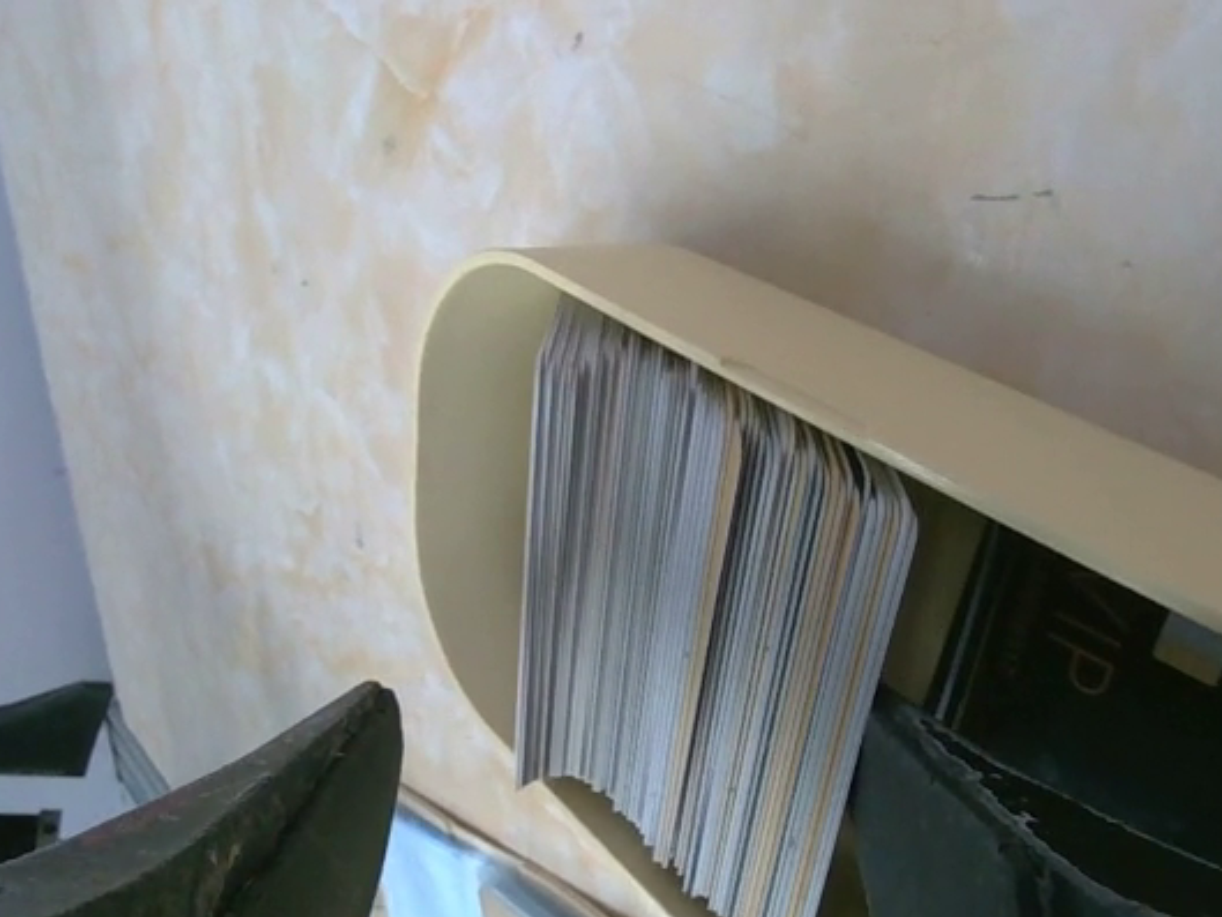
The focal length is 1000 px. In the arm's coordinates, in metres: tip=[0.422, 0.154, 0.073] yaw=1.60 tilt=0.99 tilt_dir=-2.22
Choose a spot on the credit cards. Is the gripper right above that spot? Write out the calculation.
Credit cards: pixel (708, 671)
Going straight down, the gripper lands at: (692, 672)
Offset right in the picture ≈ 0.002 m
Offset up in the picture ≈ 0.001 m
Picture right, in the arm's axes = (cos(yaw), sin(yaw)) = (cos(1.60), sin(1.60)) = (-0.029, 1.000)
Picture up, in the arm's axes = (-sin(yaw), cos(yaw)) = (-1.000, -0.029)
Move = offset right · picture right + offset up · picture up = 0.002 · (-0.029, 1.000) + 0.001 · (-1.000, -0.029) = (-0.001, 0.002) m
Goal = tip + move = (0.422, 0.154) + (-0.001, 0.002) = (0.421, 0.156) m
Distance to move = √((-0.001)² + 0.002²) = 0.002 m
Lined up (within 0.02 m)? 0.002 < 0.02, so yes
